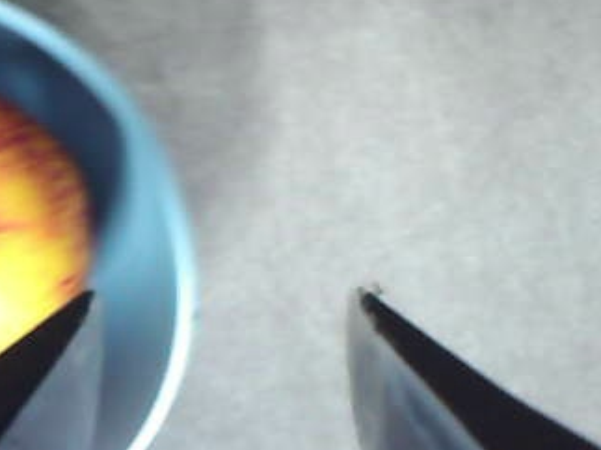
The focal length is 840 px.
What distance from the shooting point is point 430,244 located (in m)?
0.225

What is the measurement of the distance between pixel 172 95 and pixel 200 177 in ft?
0.075

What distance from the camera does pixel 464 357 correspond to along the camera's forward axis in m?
0.234

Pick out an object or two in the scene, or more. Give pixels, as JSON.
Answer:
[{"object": "bowl", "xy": [151, 209]}]

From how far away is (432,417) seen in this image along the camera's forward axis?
3.88 inches

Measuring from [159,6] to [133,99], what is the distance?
0.082 feet

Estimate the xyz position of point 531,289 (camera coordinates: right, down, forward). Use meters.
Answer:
(0.060, 0.016, 0.229)

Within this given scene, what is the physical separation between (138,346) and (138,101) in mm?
62

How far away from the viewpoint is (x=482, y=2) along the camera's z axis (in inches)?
8.18

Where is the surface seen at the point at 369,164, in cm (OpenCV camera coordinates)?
(1.8, -1.6, 21.9)

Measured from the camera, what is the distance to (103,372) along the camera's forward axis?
208mm

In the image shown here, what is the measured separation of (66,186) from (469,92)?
0.341 feet

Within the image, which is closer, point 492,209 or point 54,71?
point 54,71

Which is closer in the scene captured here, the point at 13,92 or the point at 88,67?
the point at 88,67

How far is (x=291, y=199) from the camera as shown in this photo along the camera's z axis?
22.1 cm

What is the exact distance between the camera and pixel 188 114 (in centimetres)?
21.4

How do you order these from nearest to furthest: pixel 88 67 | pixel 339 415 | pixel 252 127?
pixel 88 67
pixel 252 127
pixel 339 415

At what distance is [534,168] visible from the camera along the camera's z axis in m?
0.220
